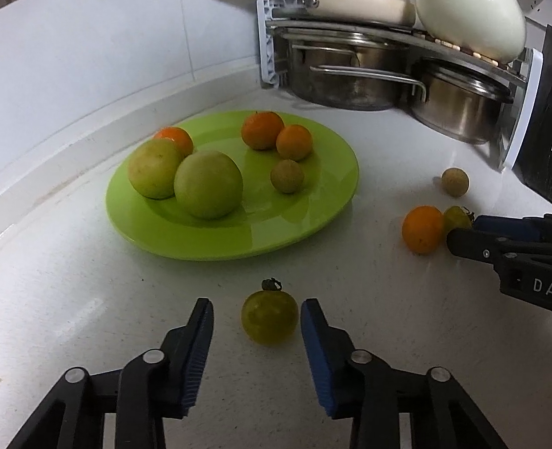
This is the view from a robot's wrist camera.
[request] How far is the green tomato at pixel (269, 316) away from the spot at (206, 157)? Roughly is fine.
[reply] 0.12m.
[request] Which sits further from the lens, the spot at (225, 82) or the green tomato at pixel (269, 316)?
[reply] The spot at (225, 82).
[request] How far into the scene is the spot at (198, 42), counting from the camera? Roughly is fine.
[reply] 0.33m.
[request] Could you check which is nearer to the camera, the spot at (411, 180) or the spot at (216, 305)?
[reply] The spot at (216, 305).
[request] How far away from the viewer does the spot at (290, 30) sit? Roughly is fine.
[reply] 0.32m.
[request] Compare the depth of the spot at (206, 157) and the spot at (149, 119); which is closer to the camera?
[reply] The spot at (206, 157).
